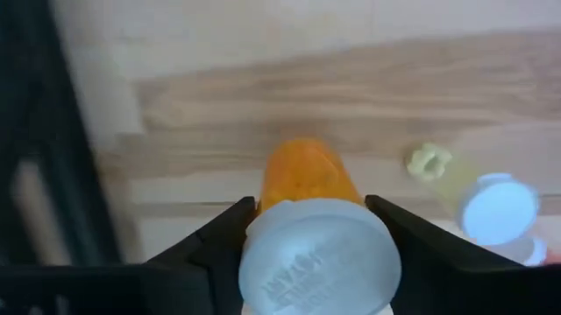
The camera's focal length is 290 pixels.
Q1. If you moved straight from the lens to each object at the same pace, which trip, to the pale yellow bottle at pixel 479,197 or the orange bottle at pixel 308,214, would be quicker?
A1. the orange bottle

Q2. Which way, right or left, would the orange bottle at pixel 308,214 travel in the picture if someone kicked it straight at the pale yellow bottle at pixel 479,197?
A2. right

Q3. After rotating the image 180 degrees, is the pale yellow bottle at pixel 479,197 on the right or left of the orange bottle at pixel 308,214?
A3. left

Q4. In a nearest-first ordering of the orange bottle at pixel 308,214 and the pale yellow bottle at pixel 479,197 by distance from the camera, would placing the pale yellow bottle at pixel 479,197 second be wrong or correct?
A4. correct

